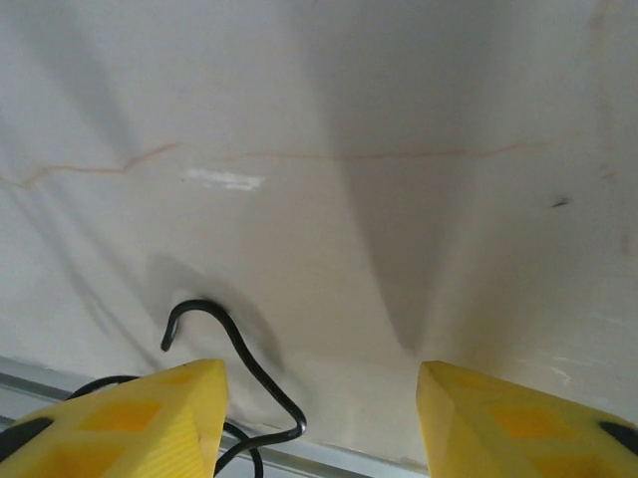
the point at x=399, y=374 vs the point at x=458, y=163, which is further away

The point at x=399, y=374

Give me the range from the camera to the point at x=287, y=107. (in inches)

About 2.8 inches

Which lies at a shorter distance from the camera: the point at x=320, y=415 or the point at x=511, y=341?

The point at x=511, y=341

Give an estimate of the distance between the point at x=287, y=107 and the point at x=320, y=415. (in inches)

About 3.3 inches

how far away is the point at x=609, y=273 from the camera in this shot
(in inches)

About 2.8 inches

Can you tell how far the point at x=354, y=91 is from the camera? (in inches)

About 2.7 inches

